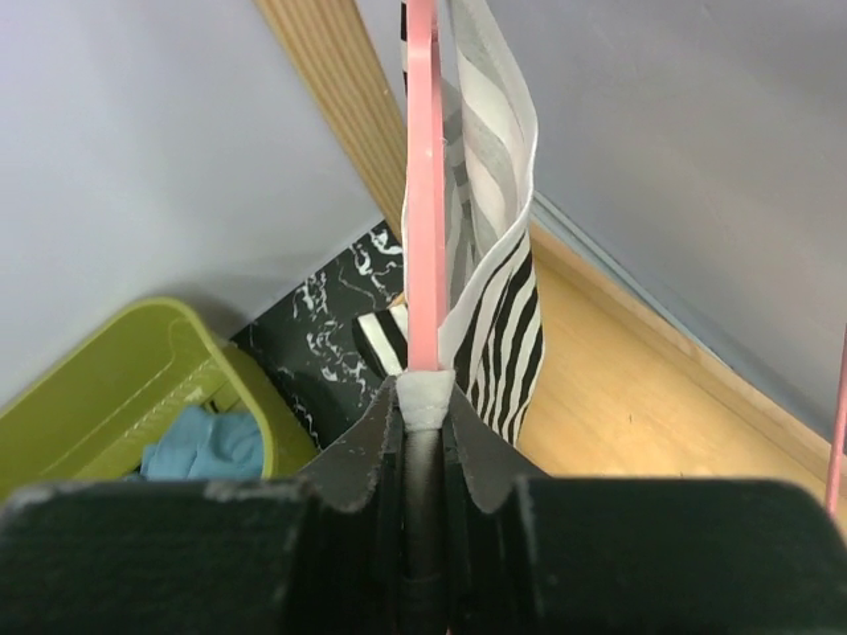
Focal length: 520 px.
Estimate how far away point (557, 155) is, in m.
0.604
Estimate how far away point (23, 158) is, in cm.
39.8
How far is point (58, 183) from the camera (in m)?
0.428
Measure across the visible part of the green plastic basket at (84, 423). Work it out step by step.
Actual size ≈ 26.7 cm
Opposite edges: (12, 404), (269, 382)
Size in the image = √((269 − 12)² + (404 − 382)²) = 258 px
